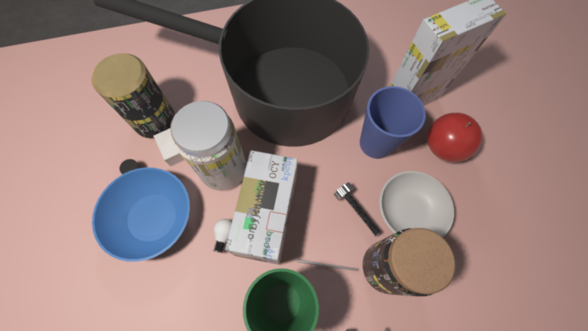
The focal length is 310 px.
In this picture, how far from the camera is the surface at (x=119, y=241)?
41.8 centimeters
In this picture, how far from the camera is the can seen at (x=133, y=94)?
38.7 centimeters
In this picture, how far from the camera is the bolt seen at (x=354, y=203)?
44.0 centimeters
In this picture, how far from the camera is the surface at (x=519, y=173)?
48.1 centimeters
